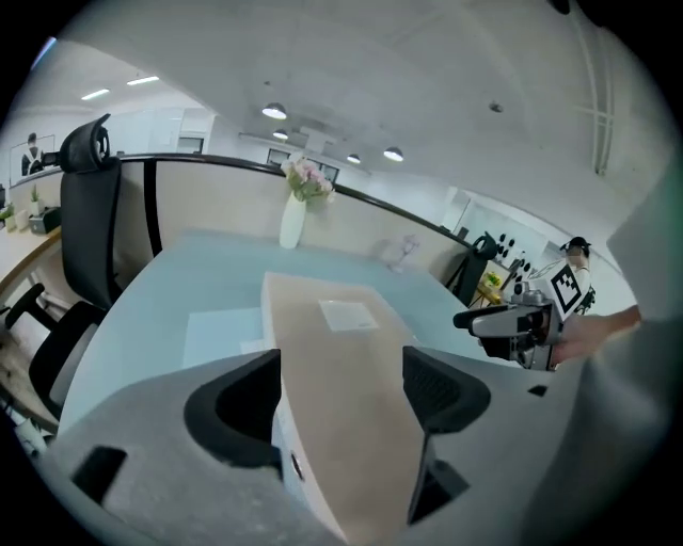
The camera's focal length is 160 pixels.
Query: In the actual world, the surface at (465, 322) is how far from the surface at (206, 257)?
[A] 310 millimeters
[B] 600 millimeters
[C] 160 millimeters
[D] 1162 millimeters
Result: B
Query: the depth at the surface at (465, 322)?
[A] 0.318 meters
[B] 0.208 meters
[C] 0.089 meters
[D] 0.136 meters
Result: B
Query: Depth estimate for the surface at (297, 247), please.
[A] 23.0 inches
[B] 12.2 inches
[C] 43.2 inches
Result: A
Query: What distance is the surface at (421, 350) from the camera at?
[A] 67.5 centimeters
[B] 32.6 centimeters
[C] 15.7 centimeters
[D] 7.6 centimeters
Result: D
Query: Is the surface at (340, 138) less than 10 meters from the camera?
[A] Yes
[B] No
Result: A
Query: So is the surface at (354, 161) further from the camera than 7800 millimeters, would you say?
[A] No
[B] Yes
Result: A
